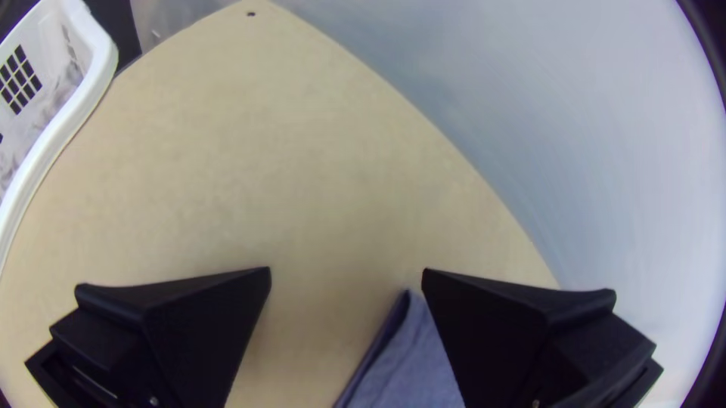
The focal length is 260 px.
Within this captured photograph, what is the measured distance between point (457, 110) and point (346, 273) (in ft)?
0.860

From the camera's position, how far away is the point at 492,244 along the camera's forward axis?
6.83 inches

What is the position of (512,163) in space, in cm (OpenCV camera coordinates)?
(22.2, -6.0, 29.1)

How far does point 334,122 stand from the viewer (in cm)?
15.0

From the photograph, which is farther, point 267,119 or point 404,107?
point 404,107

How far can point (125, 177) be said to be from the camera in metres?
0.100

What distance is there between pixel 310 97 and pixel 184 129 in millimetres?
77

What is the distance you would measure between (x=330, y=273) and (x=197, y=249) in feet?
0.218

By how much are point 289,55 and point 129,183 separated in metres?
0.128

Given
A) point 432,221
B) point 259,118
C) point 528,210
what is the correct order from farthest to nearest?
point 528,210 > point 432,221 > point 259,118

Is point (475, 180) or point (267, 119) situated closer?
point (267, 119)

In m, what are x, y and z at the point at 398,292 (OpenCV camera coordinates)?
(0.030, 0.046, 0.137)

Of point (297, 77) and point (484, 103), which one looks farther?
point (484, 103)

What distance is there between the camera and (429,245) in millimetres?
152

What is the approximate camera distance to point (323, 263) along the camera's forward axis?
127 mm

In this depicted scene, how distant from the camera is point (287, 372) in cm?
10.7

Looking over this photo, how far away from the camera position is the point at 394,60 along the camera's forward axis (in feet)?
0.927

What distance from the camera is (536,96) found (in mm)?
207

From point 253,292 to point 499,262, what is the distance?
6.81 inches

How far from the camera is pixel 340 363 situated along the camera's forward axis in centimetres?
11.7

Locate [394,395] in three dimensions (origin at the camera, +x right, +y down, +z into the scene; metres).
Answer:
(0.029, 0.107, 0.120)

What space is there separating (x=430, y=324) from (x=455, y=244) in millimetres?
55

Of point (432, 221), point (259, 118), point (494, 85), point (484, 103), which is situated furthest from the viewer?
point (484, 103)
